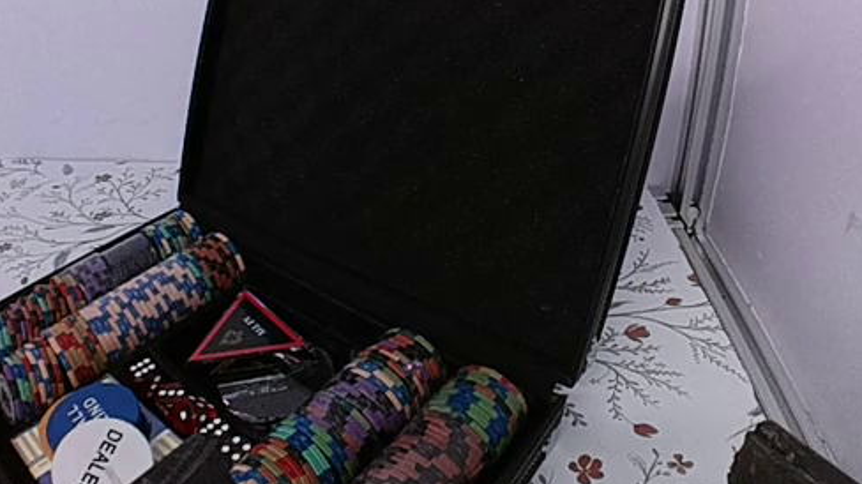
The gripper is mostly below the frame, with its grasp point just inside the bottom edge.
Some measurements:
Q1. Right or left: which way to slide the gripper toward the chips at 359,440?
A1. left

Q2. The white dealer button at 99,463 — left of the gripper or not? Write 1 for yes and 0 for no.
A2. 1

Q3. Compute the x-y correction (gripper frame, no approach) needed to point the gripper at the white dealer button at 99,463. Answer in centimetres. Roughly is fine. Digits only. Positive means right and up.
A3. [-15, -11]

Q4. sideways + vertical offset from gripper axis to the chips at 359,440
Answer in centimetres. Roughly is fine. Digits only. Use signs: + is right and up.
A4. [-5, -11]

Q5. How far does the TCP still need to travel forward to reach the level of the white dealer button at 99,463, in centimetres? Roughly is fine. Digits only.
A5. 6

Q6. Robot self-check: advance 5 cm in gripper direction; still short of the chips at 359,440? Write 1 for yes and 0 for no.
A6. 1

